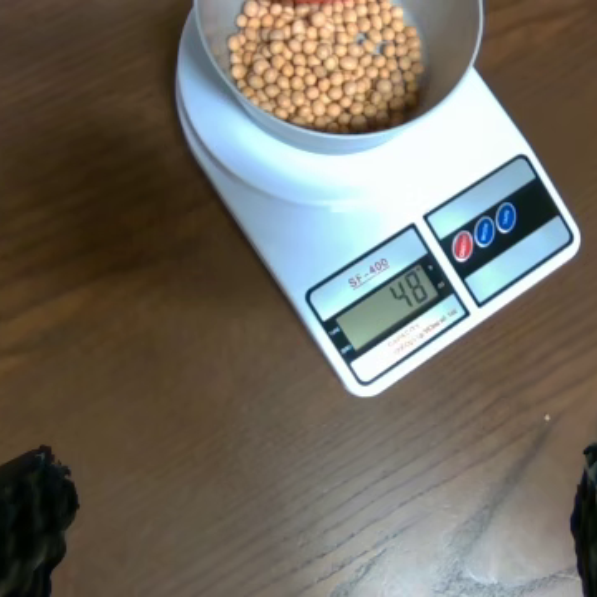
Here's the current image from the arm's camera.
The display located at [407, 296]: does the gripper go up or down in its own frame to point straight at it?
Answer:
down
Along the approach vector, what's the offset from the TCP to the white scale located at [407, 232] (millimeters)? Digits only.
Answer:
189
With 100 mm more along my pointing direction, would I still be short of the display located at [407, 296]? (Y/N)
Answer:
Y
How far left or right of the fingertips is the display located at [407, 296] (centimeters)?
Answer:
right: 4.0
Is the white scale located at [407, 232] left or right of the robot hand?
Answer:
right
